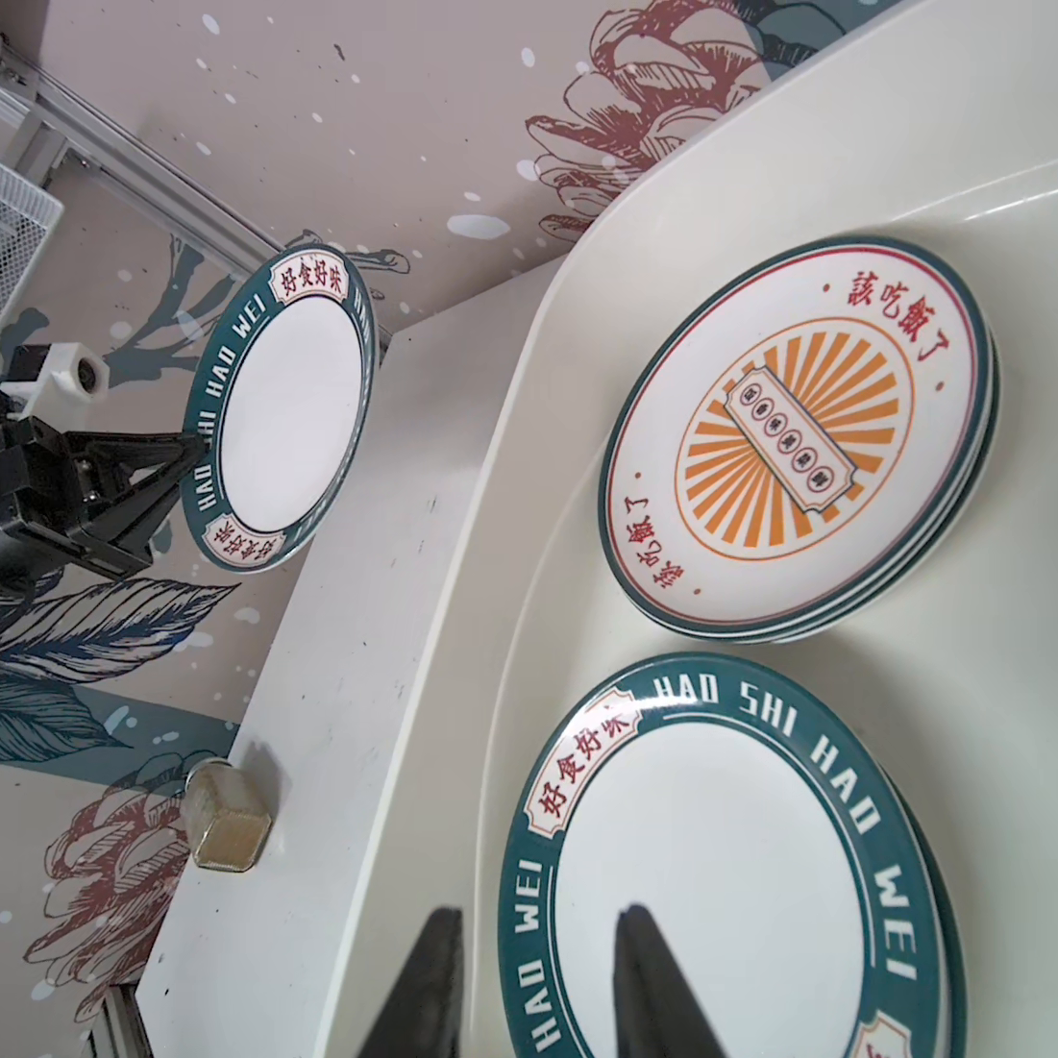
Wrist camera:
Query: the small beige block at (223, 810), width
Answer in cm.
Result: 7.4 centimetres.
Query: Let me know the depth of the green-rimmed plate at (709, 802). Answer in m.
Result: 0.262 metres.
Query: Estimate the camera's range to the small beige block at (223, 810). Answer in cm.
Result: 53.2 centimetres.
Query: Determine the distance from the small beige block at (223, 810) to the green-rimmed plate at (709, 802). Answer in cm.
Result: 43.4 centimetres.
